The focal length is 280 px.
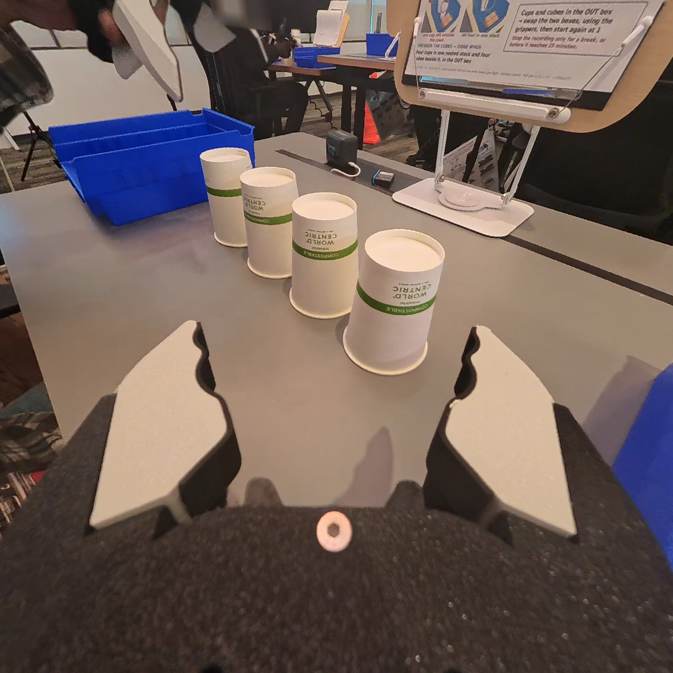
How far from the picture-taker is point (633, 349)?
29.8cm

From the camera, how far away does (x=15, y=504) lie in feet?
0.872

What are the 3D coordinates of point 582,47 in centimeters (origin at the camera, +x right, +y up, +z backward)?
(28.2, 33.1, -32.4)

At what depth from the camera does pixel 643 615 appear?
44 mm

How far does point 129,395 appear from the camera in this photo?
3.16 inches

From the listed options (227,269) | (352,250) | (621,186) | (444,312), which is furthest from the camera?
(621,186)

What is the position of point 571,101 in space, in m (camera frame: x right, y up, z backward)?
(0.286, 0.285, -0.343)

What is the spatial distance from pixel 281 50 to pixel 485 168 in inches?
65.23

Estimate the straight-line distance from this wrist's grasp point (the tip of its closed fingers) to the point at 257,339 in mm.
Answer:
180

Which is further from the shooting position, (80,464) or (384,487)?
(384,487)

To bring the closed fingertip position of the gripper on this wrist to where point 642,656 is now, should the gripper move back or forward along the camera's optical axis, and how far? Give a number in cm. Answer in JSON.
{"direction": "back", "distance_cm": 10.3}

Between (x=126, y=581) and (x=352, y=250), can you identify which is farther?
(x=352, y=250)

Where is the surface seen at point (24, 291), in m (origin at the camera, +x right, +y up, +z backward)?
(-0.386, 0.056, -0.349)

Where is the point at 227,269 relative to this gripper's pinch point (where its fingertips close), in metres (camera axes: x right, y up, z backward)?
(-0.149, 0.082, -0.243)

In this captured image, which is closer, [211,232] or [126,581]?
[126,581]

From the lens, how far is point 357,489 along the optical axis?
8.09 inches

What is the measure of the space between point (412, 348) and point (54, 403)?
32.2cm

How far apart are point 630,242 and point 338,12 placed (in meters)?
3.106

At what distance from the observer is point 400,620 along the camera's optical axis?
40 mm

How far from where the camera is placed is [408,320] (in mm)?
232

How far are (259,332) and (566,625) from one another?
0.975 feet

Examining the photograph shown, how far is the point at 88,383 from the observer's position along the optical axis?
0.262m

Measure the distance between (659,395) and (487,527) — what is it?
0.292m

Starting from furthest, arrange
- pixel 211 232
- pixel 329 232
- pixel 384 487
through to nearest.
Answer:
pixel 211 232 → pixel 329 232 → pixel 384 487

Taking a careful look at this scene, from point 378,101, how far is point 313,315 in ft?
9.799

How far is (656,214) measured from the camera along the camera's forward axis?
2.703 ft

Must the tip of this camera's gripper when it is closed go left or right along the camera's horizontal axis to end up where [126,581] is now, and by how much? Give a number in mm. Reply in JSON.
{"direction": "left", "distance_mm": 32}
